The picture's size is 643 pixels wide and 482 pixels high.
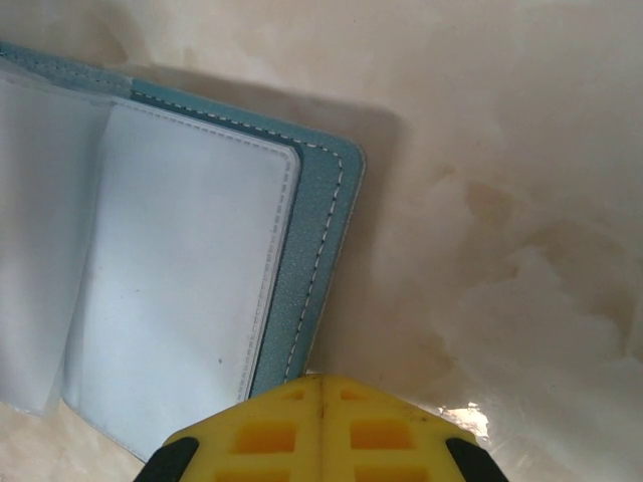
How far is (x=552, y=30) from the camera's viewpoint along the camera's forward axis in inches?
2.73

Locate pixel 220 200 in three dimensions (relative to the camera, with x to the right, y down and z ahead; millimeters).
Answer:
(-21, -9, 83)

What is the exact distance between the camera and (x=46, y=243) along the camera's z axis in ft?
0.315

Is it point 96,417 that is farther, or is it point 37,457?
point 37,457

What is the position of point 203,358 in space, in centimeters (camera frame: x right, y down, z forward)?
(-2.8, 2.7, 9.4)

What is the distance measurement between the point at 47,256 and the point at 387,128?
0.087 meters

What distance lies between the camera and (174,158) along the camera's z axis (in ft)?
0.280

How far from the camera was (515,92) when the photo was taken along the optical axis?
0.240 feet

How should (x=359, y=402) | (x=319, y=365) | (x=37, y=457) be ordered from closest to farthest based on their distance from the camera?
1. (x=359, y=402)
2. (x=319, y=365)
3. (x=37, y=457)

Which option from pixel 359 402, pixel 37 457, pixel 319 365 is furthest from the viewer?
pixel 37 457

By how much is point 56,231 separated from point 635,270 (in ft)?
0.416

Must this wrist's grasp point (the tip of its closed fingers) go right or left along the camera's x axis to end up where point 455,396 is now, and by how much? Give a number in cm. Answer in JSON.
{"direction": "right", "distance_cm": 3.1}

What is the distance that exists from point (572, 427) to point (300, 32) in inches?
4.06

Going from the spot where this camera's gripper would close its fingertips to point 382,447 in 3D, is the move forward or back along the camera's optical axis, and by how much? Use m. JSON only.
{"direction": "back", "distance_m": 0.021}

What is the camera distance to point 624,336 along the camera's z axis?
78 mm

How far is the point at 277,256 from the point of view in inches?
3.19

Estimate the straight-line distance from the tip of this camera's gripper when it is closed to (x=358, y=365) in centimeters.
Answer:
1.1

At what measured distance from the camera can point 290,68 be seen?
0.275ft

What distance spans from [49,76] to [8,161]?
0.022m

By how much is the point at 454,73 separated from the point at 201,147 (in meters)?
0.053

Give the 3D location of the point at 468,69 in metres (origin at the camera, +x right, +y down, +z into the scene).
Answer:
(0.028, -0.033, 0.075)

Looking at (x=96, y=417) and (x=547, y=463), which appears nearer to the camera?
(x=547, y=463)

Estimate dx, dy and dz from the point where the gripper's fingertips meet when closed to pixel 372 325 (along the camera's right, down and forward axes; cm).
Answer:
(1.1, -1.6, 0.0)

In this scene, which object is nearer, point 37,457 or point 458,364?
point 458,364

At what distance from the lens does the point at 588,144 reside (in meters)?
0.072

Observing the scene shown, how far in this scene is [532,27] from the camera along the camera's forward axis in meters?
0.070

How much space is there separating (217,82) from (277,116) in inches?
0.65
